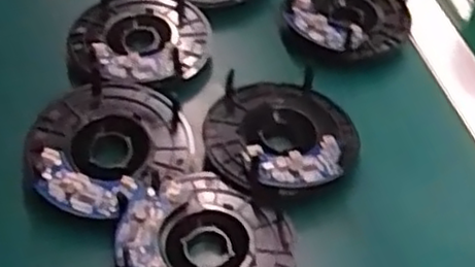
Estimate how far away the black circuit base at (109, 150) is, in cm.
46.5
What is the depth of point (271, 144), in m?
0.47
